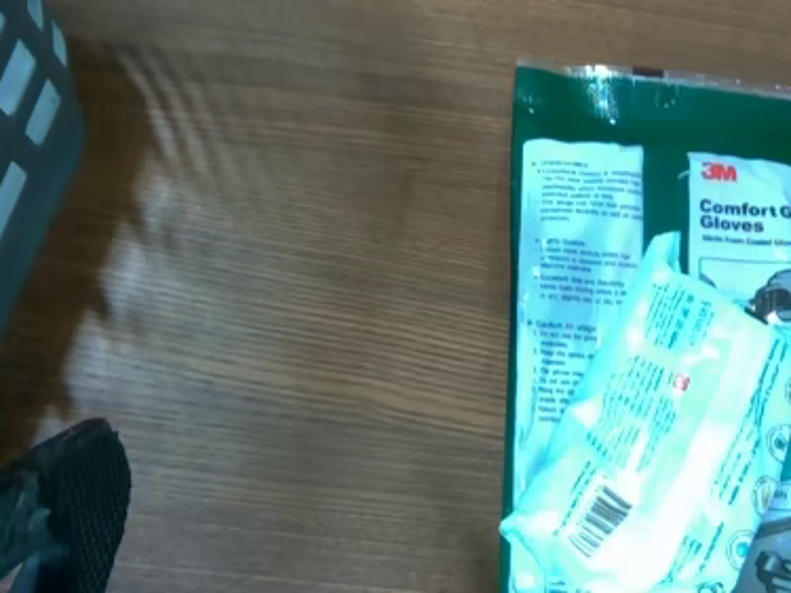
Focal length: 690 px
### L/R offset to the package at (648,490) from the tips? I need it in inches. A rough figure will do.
right: 2 inches

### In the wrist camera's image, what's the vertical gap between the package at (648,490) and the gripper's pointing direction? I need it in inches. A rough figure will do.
down: 4 inches

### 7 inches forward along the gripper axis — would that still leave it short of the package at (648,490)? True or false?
false

